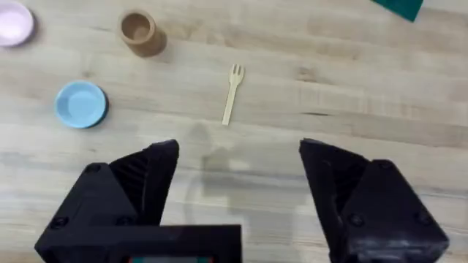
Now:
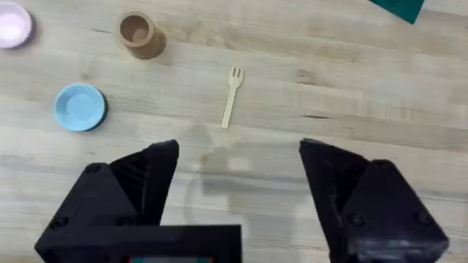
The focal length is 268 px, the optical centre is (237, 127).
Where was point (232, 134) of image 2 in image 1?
[233, 131]
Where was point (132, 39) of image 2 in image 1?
[133, 37]
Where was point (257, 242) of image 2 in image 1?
[257, 239]
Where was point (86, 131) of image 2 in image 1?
[87, 128]
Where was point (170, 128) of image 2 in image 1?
[171, 125]
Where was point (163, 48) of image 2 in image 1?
[164, 46]
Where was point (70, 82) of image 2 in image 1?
[71, 80]
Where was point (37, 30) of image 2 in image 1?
[39, 28]
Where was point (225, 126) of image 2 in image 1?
[226, 123]
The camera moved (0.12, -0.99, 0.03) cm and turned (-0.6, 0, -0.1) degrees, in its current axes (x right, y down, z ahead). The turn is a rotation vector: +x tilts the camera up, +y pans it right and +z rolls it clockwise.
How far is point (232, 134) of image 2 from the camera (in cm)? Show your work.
In image 1: (233, 131)
Lens distortion: small
Without the rotation = (233, 131) rotated by (0.6, 0, 0.1) degrees = (233, 128)
Parallax in y = 128 - 134 = -6 px, too small to triangulate
Depth by eye ≈ 46.7 cm
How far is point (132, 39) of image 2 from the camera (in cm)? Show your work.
In image 1: (133, 37)
Lens distortion: small
Without the rotation = (133, 37) rotated by (0.6, 0, 0.1) degrees = (133, 34)
Parallax in y = 34 - 39 = -5 px, too small to triangulate
Depth by eye ≈ 44.5 cm
